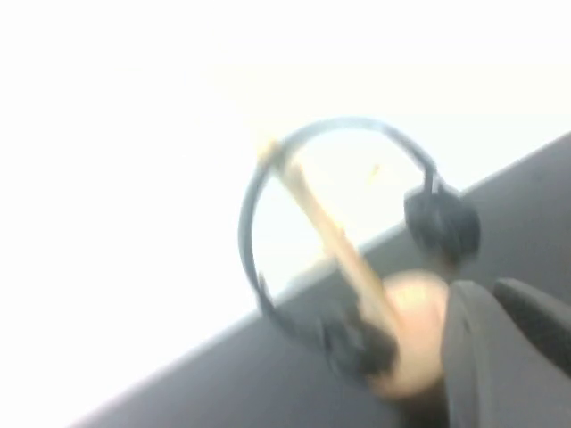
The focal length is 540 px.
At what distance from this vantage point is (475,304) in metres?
0.102

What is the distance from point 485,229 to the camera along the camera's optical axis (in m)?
0.570

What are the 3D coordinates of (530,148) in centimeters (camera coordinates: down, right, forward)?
(-8.4, 29.6, 63.9)

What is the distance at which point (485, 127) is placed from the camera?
671mm

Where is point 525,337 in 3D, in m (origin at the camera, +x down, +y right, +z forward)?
(0.019, 0.041, 0.090)

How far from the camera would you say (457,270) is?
54.5cm

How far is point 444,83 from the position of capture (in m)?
0.641

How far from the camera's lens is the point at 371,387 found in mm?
482

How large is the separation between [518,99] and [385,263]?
259 mm

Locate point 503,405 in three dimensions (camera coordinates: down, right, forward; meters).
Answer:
(0.024, 0.029, 0.070)

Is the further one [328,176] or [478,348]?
[328,176]

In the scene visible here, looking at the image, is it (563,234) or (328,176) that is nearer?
(563,234)

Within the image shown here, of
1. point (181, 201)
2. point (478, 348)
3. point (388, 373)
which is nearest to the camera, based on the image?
point (478, 348)

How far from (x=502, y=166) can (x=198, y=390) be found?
17.78 inches

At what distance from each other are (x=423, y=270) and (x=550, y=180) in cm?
16.3

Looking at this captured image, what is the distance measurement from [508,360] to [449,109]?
61.8cm

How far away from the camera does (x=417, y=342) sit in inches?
18.90

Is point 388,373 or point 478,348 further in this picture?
point 388,373

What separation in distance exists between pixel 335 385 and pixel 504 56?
424 millimetres

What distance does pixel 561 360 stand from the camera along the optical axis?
0.273 ft

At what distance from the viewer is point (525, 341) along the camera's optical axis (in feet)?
0.289

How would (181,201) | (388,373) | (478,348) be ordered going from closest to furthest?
(478,348), (388,373), (181,201)
